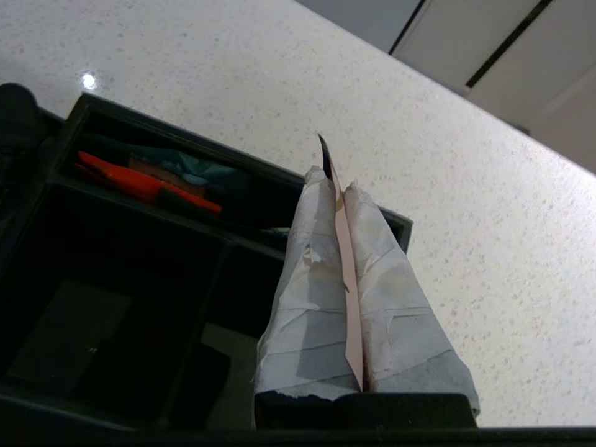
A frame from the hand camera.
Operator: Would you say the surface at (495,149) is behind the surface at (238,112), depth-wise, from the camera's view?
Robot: Yep.
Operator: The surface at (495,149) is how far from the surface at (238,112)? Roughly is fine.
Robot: 251 mm.
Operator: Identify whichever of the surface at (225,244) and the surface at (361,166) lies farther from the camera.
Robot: The surface at (361,166).
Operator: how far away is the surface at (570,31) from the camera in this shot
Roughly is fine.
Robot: 1262 mm.
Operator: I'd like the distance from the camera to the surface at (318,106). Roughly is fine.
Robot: 339 mm.
